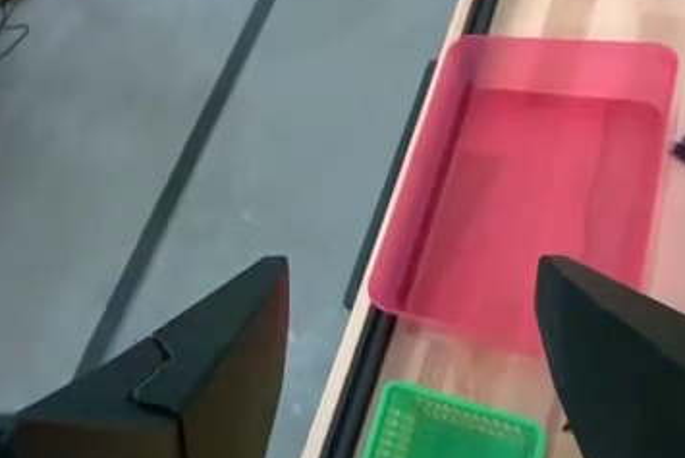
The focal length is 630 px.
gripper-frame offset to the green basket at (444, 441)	Right 2.1 inches, then down 11.4 inches, then forward 10.6 inches
